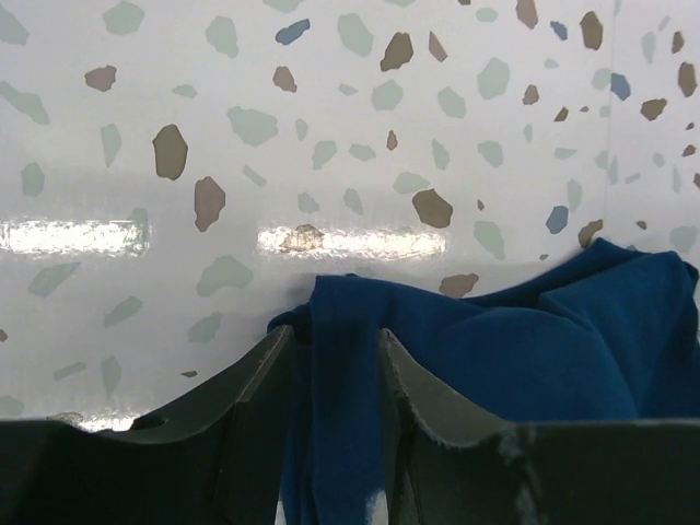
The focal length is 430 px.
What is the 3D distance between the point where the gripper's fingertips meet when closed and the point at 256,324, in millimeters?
42

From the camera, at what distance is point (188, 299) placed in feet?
0.544

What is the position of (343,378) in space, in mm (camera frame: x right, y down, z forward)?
(-5, 43, 164)

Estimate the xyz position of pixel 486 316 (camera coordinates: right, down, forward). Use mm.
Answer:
(51, 20, 169)

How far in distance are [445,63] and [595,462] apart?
195 mm

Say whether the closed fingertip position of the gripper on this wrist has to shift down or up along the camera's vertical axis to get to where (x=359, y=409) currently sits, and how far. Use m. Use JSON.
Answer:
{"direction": "down", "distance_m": 0.031}

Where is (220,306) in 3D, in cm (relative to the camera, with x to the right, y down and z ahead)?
(-5.4, 1.6, 17.0)

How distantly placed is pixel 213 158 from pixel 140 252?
45 mm

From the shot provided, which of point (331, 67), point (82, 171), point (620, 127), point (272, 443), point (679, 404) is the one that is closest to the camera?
point (272, 443)

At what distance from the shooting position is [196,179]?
0.540 ft

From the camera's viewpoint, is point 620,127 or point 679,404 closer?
point 679,404

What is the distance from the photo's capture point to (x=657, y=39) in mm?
230

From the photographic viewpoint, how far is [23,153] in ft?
0.485

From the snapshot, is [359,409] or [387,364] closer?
[387,364]

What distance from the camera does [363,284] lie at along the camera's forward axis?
0.167m

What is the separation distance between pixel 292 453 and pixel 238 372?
83 millimetres

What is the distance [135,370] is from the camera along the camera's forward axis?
0.162 meters

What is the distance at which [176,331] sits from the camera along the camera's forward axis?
0.542ft

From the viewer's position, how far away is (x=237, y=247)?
17.0 cm

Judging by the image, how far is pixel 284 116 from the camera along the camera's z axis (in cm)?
17.3

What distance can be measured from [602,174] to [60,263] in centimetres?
25.1

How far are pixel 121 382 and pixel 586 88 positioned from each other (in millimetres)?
255

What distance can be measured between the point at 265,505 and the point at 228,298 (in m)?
0.089

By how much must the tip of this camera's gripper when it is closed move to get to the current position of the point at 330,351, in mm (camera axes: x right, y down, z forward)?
(-2, 8, 14)

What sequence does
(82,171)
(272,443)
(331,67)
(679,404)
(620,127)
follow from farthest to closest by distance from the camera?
(620,127) > (679,404) > (331,67) > (82,171) > (272,443)

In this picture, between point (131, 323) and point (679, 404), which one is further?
point (679, 404)

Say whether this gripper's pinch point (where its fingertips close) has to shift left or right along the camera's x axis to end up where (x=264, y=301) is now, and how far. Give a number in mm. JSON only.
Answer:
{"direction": "left", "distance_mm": 30}
